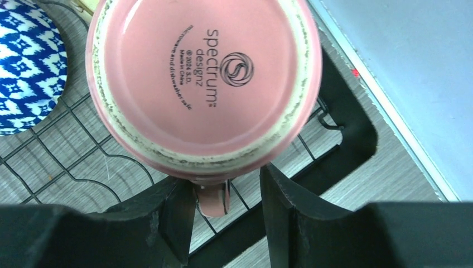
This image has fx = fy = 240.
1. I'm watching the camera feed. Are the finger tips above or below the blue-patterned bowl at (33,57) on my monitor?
below
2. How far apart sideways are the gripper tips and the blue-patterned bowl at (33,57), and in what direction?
left 5.3 inches
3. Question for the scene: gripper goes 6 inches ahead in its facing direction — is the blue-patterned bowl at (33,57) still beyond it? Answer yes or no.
no
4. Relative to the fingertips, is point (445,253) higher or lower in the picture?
lower
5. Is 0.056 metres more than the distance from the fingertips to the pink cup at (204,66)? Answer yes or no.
no
